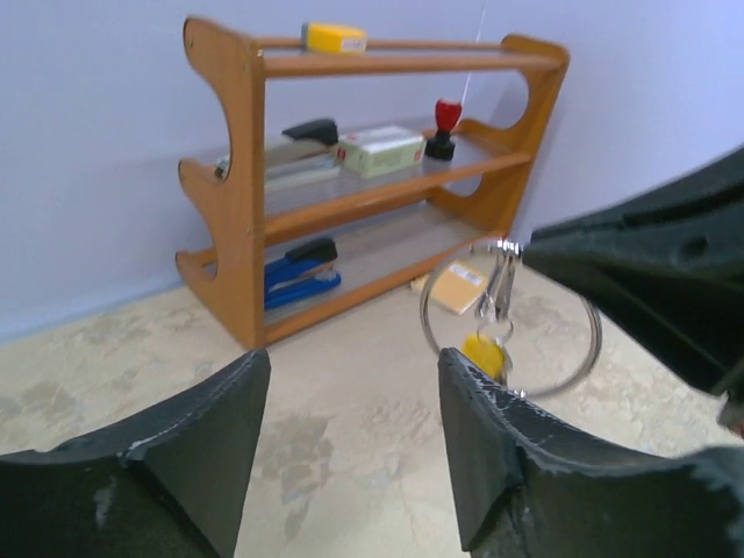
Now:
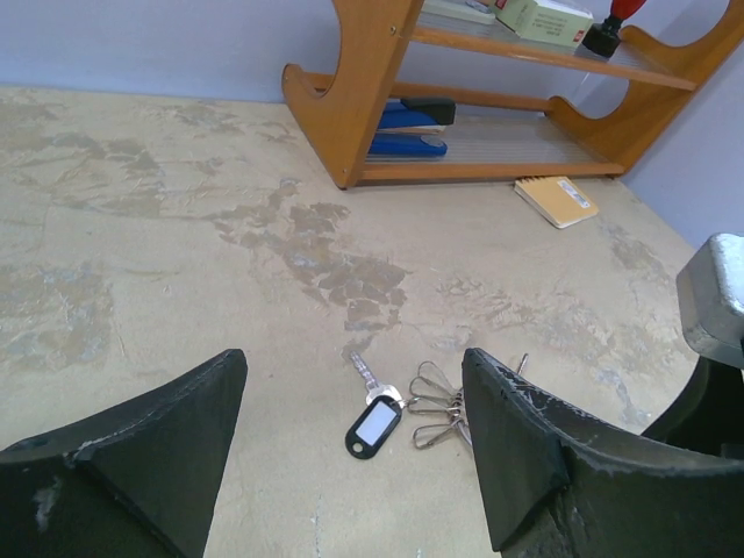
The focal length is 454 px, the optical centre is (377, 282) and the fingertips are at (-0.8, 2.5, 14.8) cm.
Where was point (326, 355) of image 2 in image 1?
[269, 538]
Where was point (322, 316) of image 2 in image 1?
[259, 498]
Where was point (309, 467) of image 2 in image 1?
out of view
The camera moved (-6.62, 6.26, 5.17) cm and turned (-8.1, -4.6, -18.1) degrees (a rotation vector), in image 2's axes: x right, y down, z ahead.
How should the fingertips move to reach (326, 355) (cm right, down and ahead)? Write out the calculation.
In image 1: (269, 538)
Lens distortion: small
Corrected for the turn = (269, 538) rotated by (8.1, 4.6, 18.1) degrees = (253, 420)
Parallax in x = 253 - 326 = -73 px
Pixels from centre = 253 - 377 = -124 px
Depth = (focal length * move right - pixels from centre * move ahead) / parallax = (454 * (-6.62) - (-124) * 5.17) / (-73) = (-3005.48 - (-641.08)) / (-73) = -2364.4 / (-73) = 32.4 cm
Right of the camera = (x - centre x) * depth / focal length = (326 - 377) * 32.4 / 454 = -3.6 cm
Down from the camera = (y - centre y) * depth / focal length = (355 - 282) * 32.4 / 454 = 5.2 cm
Offset = (right, down, depth) - fingertips = (-3.6, 5.2, 32.4) - (-0.8, 2.5, 14.8) = (-2.8, 2.7, 17.6) cm
If I closed now, would that point be between the fingertips? no
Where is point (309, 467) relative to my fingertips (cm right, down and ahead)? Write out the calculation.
In image 1: out of view, so can't triangulate
Estimated depth ≈ 26.3 cm
Right of the camera = (x - centre x) * depth / focal length = (309 - 377) * 26.3 / 454 = -3.9 cm
Down from the camera = (y - centre y) * depth / focal length = (467 - 282) * 26.3 / 454 = 10.7 cm
Offset = (right, down, depth) - fingertips = (-3.9, 10.7, 26.3) - (-0.8, 2.5, 14.8) = (-3.1, 8.2, 11.5) cm
If I closed now, would that point be between the fingertips? no
